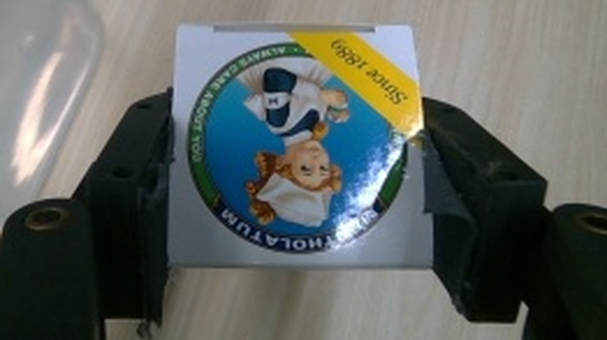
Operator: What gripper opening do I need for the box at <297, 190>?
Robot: Approximately 0.038 meters.
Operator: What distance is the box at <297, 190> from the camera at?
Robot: Approximately 0.077 meters.
